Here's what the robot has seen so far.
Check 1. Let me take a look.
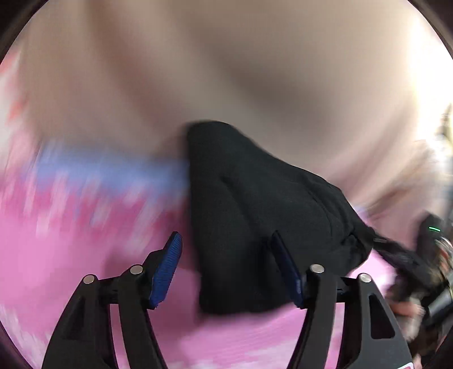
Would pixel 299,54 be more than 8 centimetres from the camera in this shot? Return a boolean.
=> True
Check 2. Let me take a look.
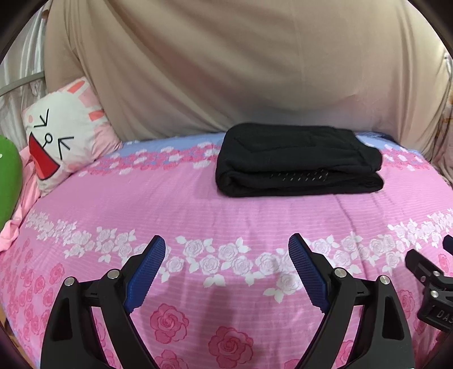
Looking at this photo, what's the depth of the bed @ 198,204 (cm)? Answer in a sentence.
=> The bed @ 198,204 lies at roughly 25.1 centimetres from the camera.
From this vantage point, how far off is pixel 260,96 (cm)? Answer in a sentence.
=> The depth of pixel 260,96 is 38.2 centimetres.
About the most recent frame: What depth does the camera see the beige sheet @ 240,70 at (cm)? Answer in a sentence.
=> The beige sheet @ 240,70 sits 33.5 centimetres from the camera.
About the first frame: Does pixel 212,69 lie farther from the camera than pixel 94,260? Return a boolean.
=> True
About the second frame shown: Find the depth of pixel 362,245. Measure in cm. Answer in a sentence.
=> The picture puts pixel 362,245 at a depth of 15.8 centimetres.
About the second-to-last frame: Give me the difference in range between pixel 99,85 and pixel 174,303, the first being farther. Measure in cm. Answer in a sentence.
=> The depth offset of pixel 99,85 relative to pixel 174,303 is 3.4 centimetres.
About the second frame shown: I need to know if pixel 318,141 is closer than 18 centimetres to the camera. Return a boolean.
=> False
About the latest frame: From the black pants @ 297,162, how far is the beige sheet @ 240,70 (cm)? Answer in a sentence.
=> From the black pants @ 297,162 to the beige sheet @ 240,70 it is 27.2 centimetres.
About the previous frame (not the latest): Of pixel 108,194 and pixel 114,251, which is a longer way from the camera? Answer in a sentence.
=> Of pixel 108,194 and pixel 114,251, the one with the larger depth is pixel 108,194.
